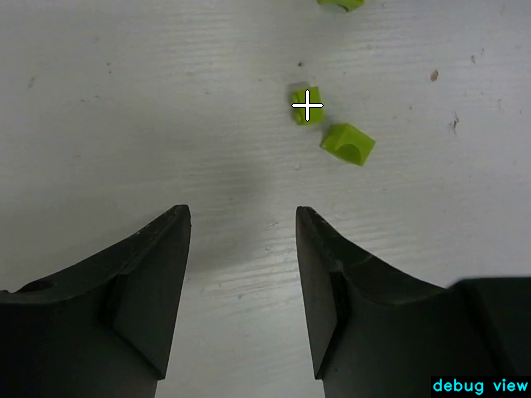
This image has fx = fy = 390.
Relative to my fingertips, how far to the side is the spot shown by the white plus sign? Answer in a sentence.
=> Relative to the jaws, the side-to-side position of the spot shown by the white plus sign is 0.025 m right.
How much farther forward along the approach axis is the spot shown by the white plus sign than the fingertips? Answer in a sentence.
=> The gripper's remaining advance to be level with the spot shown by the white plus sign is 0.048 m.
